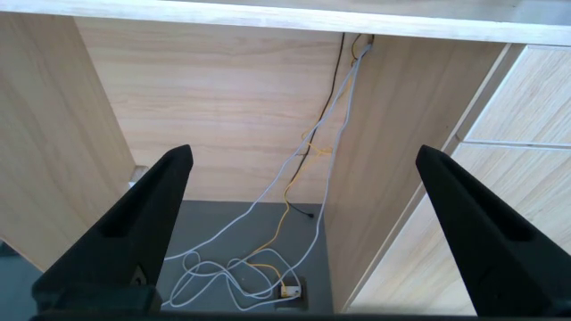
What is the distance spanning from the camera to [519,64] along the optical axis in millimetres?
296

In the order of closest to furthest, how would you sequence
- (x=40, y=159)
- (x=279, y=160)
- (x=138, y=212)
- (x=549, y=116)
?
(x=138, y=212), (x=549, y=116), (x=40, y=159), (x=279, y=160)

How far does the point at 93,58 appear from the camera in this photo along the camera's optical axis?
799 millimetres

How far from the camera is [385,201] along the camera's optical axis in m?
0.606

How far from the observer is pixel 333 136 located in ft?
3.242

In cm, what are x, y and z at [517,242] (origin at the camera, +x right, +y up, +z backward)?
(6.3, -2.0, -8.3)

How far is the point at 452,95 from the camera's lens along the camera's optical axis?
0.396 meters

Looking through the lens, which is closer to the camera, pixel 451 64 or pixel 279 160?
pixel 451 64

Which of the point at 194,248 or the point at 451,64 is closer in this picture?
the point at 451,64

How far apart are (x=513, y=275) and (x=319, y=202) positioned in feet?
3.878

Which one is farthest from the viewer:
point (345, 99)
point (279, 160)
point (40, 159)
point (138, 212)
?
point (279, 160)

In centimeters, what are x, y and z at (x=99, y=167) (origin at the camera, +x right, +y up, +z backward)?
(-54.4, 0.5, -86.1)

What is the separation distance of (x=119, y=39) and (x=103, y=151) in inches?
12.54

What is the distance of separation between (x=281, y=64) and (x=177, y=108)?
1.143 ft

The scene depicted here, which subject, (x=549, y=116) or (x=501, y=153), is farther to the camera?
(x=501, y=153)

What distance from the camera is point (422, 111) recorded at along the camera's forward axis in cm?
47.5

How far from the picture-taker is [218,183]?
1.159 m

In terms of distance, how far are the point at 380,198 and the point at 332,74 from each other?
384 millimetres

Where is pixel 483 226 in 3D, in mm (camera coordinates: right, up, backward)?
(58, -17, -90)

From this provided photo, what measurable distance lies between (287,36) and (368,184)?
0.423m

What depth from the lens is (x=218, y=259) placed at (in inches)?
42.97

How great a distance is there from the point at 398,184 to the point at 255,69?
0.501 meters

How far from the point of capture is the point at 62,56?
2.314ft
